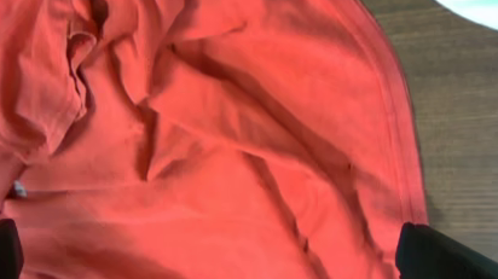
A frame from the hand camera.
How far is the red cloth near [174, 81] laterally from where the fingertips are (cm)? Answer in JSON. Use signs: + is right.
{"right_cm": -3.3}
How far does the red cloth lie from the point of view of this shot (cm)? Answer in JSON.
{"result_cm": 29.0}
